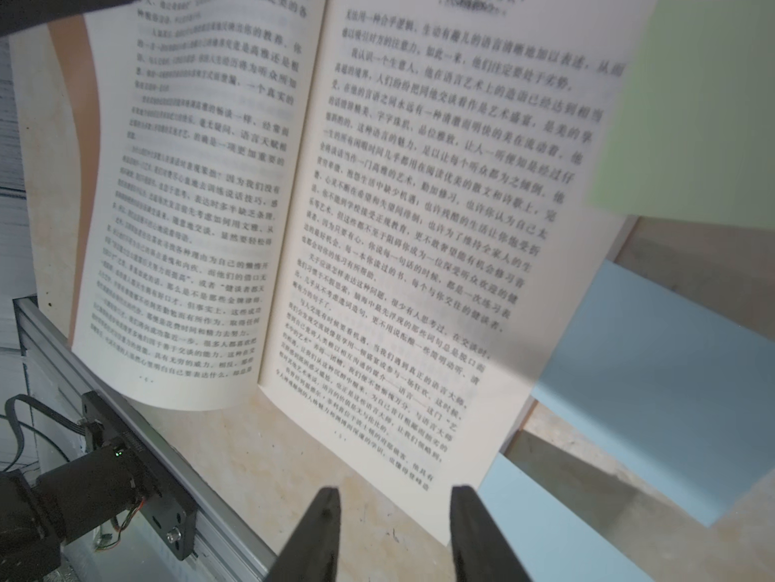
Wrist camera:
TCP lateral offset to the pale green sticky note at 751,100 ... right by 8.8 centimeters
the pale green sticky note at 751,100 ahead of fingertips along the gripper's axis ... 3.8 centimeters
